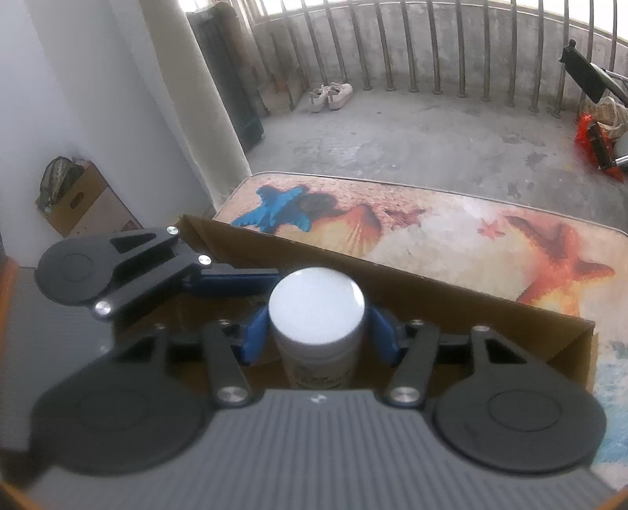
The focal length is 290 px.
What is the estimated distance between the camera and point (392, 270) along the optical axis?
0.157 metres

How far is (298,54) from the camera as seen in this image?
1.747 metres

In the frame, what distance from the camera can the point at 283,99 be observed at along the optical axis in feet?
5.756

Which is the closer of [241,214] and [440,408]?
[440,408]

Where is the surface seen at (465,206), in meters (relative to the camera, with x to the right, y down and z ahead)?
(0.173, -0.041, 0.316)

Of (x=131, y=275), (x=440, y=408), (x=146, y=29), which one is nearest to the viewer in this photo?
(x=440, y=408)

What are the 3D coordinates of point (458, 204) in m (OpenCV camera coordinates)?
(0.165, -0.043, 0.320)

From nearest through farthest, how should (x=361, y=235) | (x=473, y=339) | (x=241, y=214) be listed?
(x=473, y=339), (x=361, y=235), (x=241, y=214)

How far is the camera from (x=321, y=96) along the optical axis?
63.25 inches

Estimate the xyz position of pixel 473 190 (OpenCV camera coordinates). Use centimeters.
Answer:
(58.3, -18.9, 99.2)

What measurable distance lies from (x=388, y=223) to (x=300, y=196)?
0.129 meters

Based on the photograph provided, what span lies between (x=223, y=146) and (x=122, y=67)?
508mm

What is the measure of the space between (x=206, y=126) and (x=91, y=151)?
0.458 metres

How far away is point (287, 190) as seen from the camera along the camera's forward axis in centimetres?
40.8

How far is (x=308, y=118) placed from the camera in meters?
1.613

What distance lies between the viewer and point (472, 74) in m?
1.320

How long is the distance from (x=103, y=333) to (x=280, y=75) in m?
2.226

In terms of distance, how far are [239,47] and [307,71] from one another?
2.561ft

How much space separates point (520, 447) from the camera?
0.034 meters

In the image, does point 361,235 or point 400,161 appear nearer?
point 361,235

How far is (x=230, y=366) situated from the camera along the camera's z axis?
0.066 metres

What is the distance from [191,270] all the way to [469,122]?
59.13 inches

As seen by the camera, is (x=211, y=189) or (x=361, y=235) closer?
(x=361, y=235)
